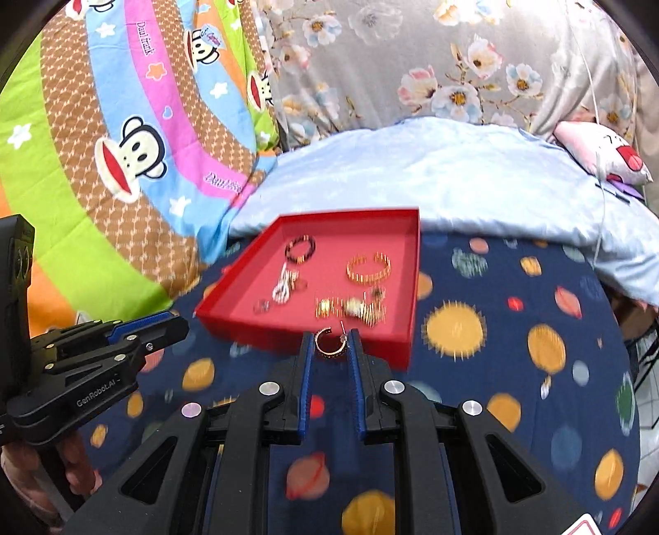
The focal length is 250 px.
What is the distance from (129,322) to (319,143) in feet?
3.22

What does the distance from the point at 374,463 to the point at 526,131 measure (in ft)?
4.06

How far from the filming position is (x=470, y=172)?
0.50 metres

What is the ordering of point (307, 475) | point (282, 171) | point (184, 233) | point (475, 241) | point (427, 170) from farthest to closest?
1. point (282, 171)
2. point (427, 170)
3. point (184, 233)
4. point (475, 241)
5. point (307, 475)

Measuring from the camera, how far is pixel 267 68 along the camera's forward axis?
0.77 meters

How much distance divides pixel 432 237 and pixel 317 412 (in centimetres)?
30.0

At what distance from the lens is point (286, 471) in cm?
16.1

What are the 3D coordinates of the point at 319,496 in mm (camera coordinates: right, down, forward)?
(-9, 166, 140)

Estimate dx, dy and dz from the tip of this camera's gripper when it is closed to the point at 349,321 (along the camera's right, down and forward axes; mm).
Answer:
(20, 12, 149)

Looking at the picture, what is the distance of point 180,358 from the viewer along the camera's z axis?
11.00 inches

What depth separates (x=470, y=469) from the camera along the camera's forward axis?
0.148 feet

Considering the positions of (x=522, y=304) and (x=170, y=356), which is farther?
(x=170, y=356)

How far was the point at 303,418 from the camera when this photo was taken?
6.9 cm

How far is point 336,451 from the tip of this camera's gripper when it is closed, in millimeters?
110

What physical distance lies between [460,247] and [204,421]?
0.37m

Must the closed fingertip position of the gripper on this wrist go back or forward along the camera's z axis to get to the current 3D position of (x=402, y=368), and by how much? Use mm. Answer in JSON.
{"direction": "forward", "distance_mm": 84}

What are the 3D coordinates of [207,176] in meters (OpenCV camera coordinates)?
(-0.322, -0.264, 0.577)

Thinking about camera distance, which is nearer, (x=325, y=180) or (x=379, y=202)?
(x=379, y=202)

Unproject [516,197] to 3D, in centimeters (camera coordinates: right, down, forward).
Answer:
(35.0, -15.0, 37.2)

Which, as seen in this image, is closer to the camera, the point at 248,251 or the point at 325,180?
the point at 248,251

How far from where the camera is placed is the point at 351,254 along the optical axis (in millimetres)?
379

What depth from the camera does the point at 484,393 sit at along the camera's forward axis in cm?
17.4

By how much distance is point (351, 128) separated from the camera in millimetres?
1031

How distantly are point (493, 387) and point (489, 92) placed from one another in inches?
43.06

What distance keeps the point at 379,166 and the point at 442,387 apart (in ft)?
1.82

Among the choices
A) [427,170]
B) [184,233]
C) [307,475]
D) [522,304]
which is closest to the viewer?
[307,475]

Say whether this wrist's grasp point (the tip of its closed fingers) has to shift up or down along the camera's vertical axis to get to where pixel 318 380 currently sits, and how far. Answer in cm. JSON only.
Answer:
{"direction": "down", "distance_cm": 6.0}
